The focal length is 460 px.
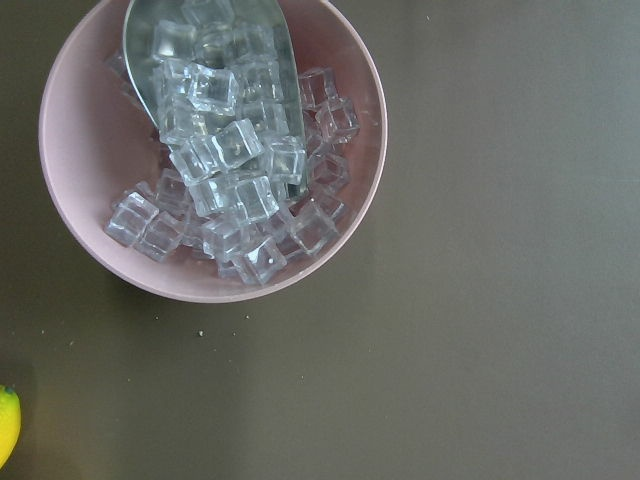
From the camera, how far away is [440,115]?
1.191 ft

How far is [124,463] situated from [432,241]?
0.29 meters

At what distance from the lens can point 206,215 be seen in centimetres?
27.9

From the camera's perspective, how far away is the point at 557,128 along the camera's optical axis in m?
0.36

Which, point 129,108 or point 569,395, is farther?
point 569,395

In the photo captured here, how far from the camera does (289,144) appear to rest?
272mm

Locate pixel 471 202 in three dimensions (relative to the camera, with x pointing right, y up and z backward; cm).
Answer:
(11.7, 2.8, -35.9)

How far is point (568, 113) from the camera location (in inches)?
14.31

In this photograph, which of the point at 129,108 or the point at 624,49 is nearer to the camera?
the point at 129,108

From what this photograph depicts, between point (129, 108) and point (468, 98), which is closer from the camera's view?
point (129, 108)

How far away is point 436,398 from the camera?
35.1 centimetres

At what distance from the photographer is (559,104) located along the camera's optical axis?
0.36 meters

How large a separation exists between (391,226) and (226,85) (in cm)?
16.4

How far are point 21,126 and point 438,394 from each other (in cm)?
38.5

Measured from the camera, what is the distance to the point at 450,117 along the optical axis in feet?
1.19

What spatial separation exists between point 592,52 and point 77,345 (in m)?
0.46

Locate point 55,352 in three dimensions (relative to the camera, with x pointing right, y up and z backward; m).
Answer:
(-0.202, -0.087, -0.352)

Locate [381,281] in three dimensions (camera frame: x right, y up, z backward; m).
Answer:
(0.046, -0.033, -0.356)

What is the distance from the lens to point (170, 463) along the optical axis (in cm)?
34.7

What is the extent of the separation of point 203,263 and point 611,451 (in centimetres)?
33.6

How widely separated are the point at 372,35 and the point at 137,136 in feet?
0.65
